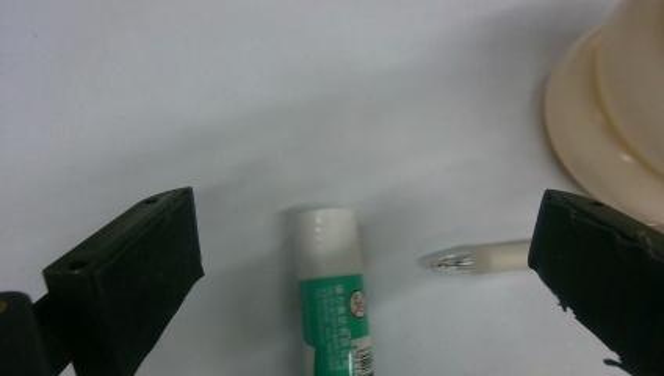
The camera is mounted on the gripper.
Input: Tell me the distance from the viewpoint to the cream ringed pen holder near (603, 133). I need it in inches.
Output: Somewhere near 5.4 inches.
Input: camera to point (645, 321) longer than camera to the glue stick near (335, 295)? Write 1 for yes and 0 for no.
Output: 0
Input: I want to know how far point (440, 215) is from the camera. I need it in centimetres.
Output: Estimated at 15.4 centimetres.
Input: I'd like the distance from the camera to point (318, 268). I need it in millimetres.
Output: 122 millimetres from the camera.
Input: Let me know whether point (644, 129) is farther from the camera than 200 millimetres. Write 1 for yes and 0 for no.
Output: 0
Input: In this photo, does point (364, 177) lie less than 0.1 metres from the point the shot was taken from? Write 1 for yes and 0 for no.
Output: 0
